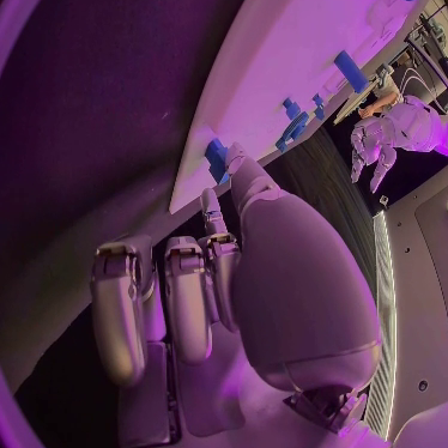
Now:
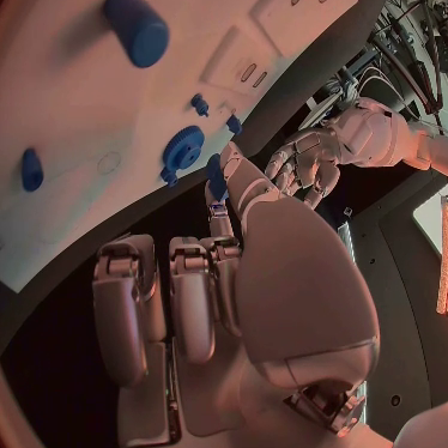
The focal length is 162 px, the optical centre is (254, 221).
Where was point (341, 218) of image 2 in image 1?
[377, 207]
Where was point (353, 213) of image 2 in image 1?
[389, 202]
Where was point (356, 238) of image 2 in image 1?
[392, 228]
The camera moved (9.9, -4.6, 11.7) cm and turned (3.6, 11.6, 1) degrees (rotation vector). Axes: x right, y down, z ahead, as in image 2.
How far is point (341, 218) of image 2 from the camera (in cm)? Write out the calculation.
In image 1: (377, 207)
Lens distortion: too large to triangulate
Estimated depth ≈ 291.8 cm
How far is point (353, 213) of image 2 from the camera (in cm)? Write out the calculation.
In image 1: (389, 202)
Lens distortion: too large to triangulate
Estimated depth ≈ 289.9 cm
